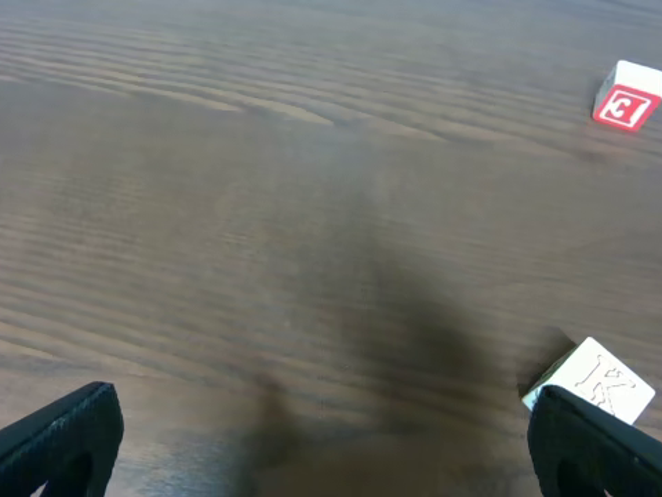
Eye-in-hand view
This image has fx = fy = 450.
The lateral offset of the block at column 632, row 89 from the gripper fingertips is 19.9 centimeters right.
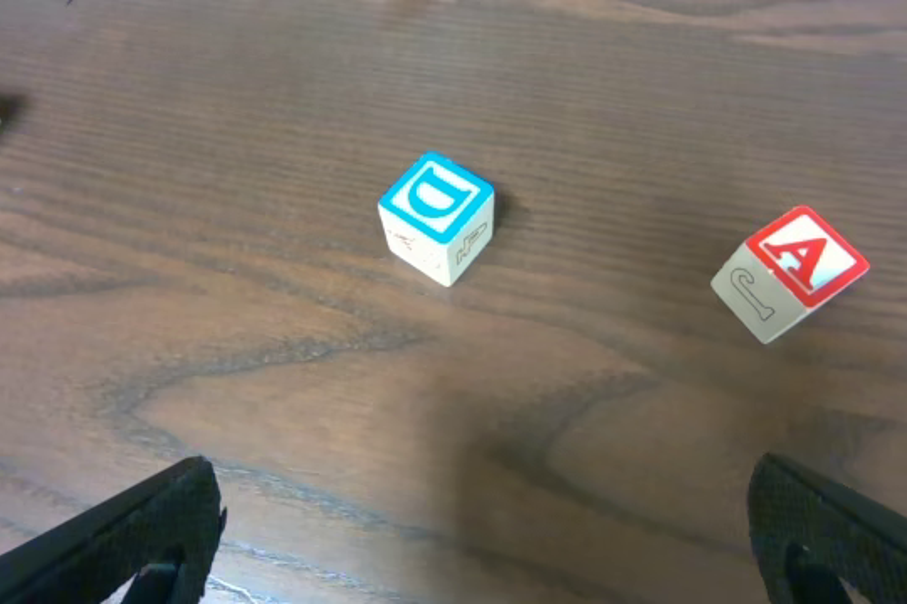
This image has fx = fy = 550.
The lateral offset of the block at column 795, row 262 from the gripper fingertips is 10.1 centimeters right.
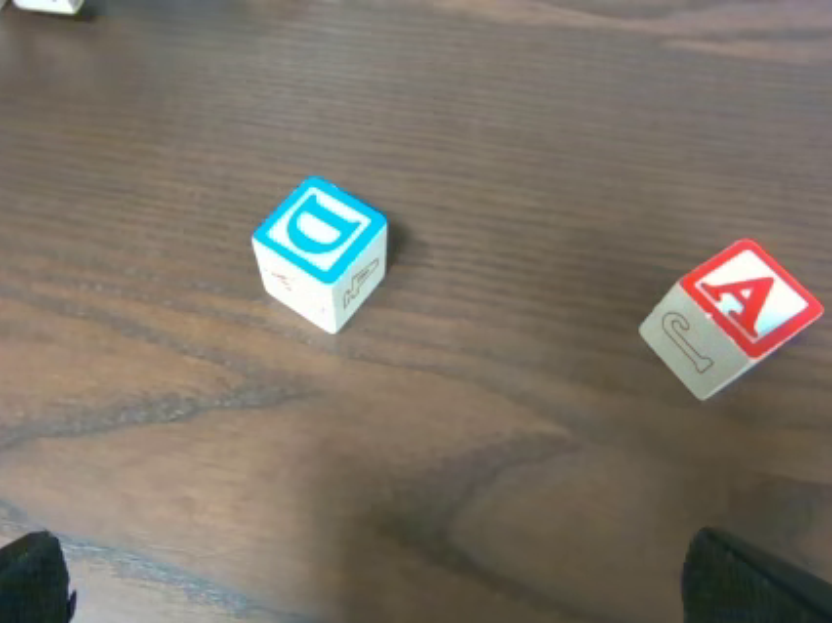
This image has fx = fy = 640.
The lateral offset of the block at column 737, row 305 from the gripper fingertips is 10.1 centimeters right.
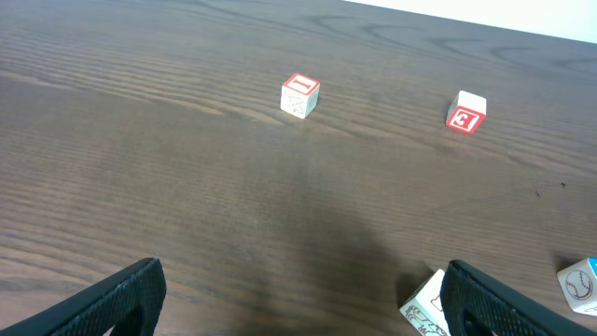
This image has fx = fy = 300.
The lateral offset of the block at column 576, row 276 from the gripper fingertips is 20.3 centimeters right.
